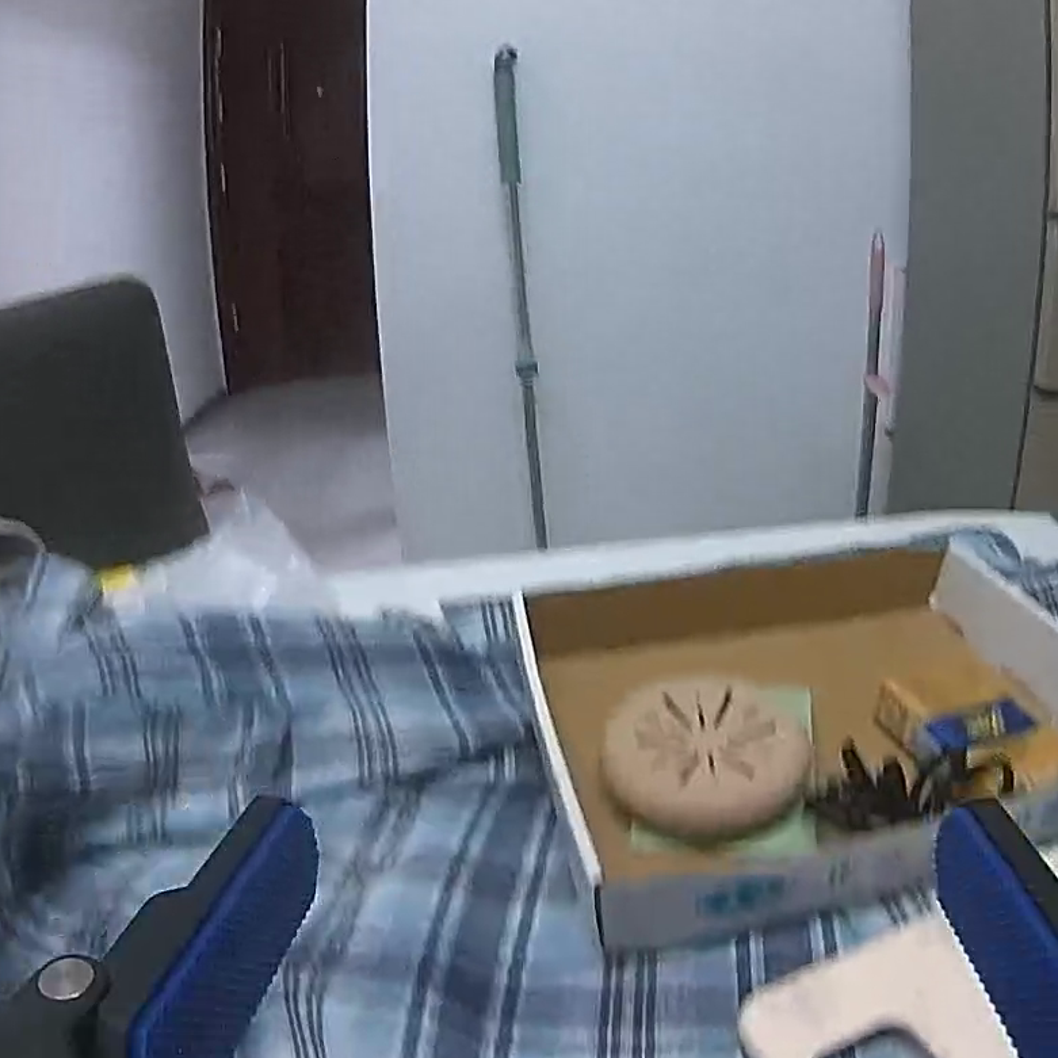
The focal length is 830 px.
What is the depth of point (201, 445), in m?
3.194
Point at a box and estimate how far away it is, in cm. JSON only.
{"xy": [833, 627], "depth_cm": 43.2}
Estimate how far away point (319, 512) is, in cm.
254.7
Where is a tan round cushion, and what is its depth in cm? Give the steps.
Location: (698, 756)
Opposite edges: (602, 759), (810, 759)
Apparent size = 810 - 602 = 208 px
True size ≈ 7.9 cm
Depth = focal length * true size / apparent size = 830 * 7.9 / 208 = 31.5 cm
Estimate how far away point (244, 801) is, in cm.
28.4
